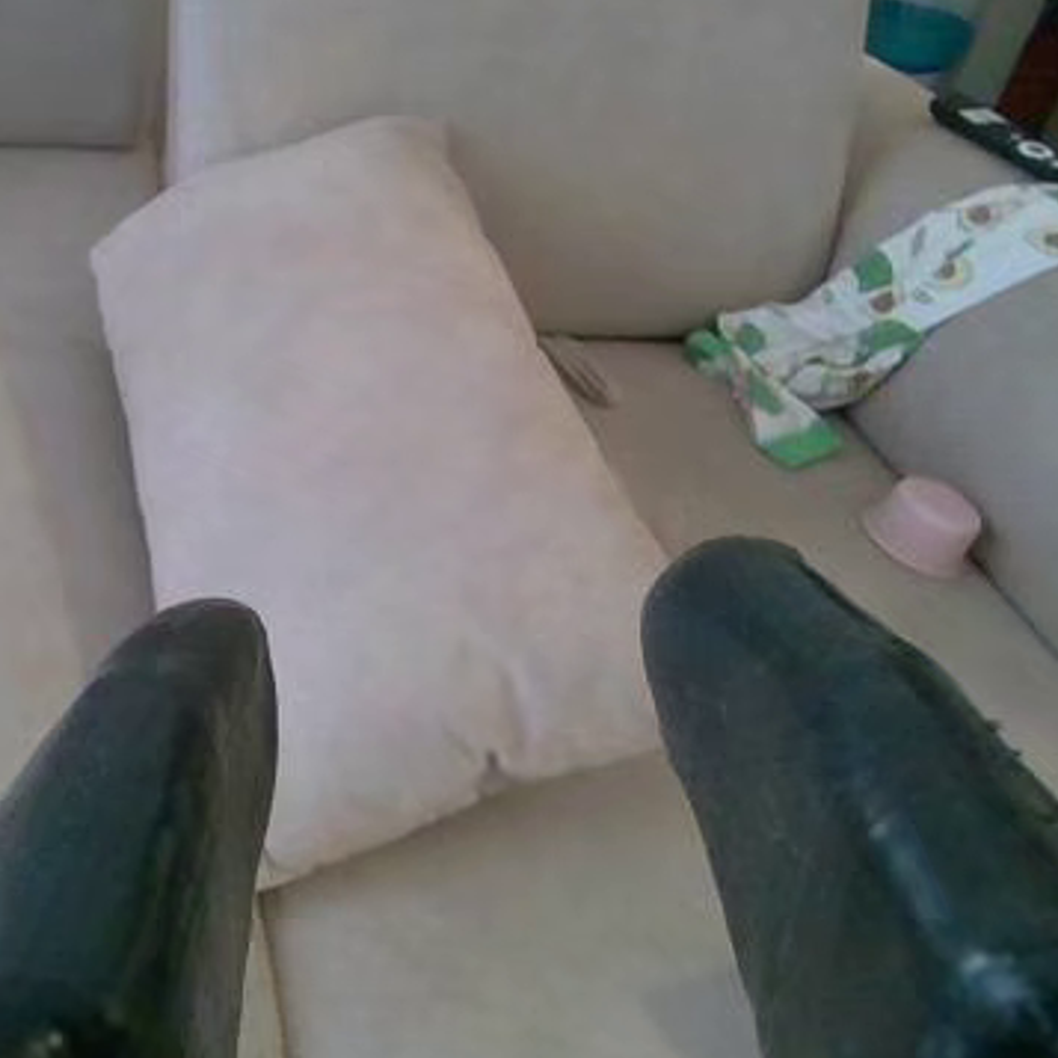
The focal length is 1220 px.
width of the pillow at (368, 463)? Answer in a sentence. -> The real-world width of the pillow at (368, 463) is close to 10.0 inches.
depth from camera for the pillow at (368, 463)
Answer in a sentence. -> The distance between the camera and the pillow at (368, 463) comes out to 25.2 inches.
